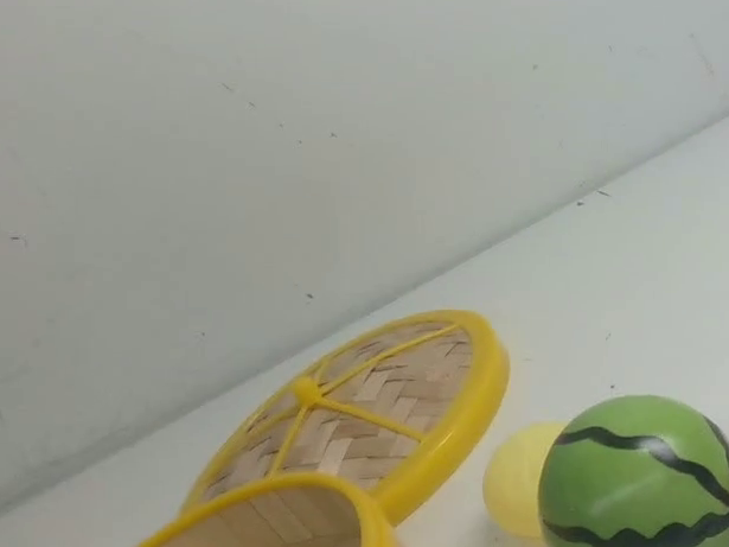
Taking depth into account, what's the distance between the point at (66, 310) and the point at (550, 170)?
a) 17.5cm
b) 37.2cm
b
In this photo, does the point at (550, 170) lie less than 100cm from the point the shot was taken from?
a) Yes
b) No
a
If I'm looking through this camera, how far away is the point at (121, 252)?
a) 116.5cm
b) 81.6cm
b
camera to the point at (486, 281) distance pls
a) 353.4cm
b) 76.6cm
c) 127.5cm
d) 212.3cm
b
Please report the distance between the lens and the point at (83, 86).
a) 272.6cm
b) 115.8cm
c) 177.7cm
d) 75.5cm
d
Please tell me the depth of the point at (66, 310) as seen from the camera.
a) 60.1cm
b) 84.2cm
b
